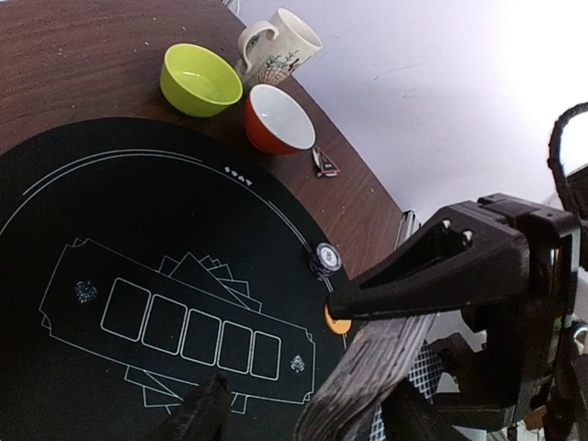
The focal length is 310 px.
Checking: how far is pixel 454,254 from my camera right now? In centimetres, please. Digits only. 12.4
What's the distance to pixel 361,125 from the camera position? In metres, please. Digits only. 0.689
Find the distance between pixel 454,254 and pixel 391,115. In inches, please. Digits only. 24.0
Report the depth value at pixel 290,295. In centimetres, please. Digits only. 34.8
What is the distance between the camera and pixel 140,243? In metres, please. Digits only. 0.248
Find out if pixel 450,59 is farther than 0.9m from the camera no
